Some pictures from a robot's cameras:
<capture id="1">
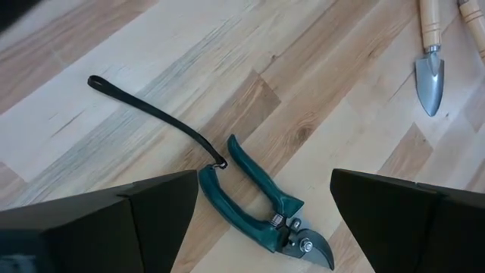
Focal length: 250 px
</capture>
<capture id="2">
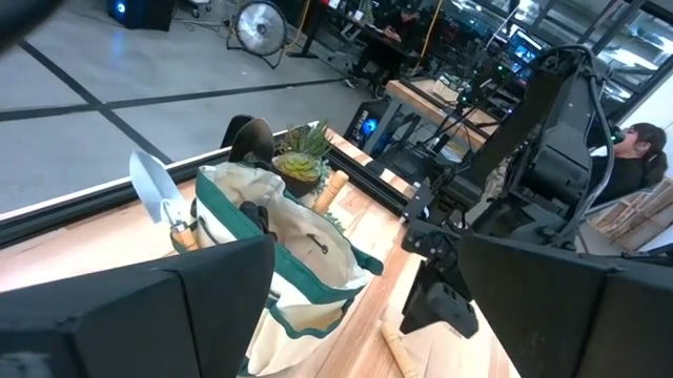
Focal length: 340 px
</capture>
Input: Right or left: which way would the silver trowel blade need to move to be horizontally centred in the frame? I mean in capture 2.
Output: Right
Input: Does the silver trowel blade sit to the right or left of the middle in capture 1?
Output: Right
